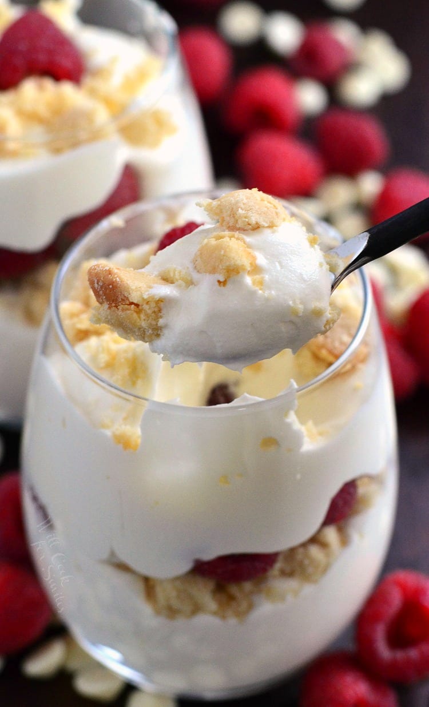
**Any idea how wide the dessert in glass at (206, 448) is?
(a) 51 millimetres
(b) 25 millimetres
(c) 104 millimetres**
(c)

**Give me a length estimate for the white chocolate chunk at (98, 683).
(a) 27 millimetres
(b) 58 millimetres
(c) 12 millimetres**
(c)

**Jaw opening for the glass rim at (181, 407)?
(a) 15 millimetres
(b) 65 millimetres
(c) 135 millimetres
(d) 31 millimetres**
(b)

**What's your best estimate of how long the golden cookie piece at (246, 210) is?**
18 millimetres

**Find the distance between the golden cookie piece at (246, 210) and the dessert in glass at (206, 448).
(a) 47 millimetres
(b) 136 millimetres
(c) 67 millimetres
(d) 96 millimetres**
(a)

